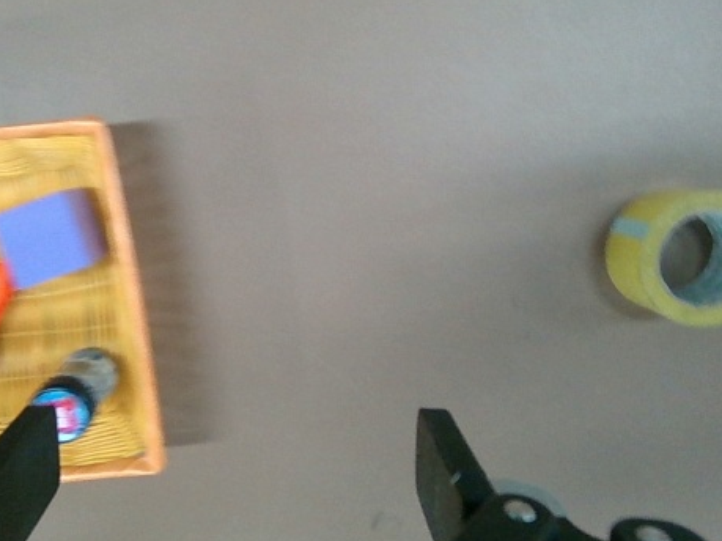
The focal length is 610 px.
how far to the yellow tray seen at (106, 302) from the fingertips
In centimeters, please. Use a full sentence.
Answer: Measured at the fingertips, my distance to the yellow tray seen at (106, 302) is 38.1 cm.
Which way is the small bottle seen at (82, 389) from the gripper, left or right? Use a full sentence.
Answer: With respect to the fingers, the small bottle seen at (82, 389) is located on the left.
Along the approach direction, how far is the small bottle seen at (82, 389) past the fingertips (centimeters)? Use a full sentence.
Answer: The along-axis distance from the fingertips to the small bottle seen at (82, 389) works out to 28.6 cm.
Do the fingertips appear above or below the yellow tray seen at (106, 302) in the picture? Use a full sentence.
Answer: The fingertips appear below the yellow tray seen at (106, 302) in the picture.
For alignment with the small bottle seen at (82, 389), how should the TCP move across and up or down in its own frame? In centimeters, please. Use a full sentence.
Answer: The in-plane displacement from the gripper axis to the small bottle seen at (82, 389) amounts to 13.5 cm left and 9.5 cm down.
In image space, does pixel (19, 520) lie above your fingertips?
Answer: No.
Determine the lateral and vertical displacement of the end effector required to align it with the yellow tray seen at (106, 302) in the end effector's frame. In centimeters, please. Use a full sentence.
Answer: In the gripper frame, pointing the fingers straight at the yellow tray seen at (106, 302) calls for a shift of 13.5 cm left and 4.5 cm down.
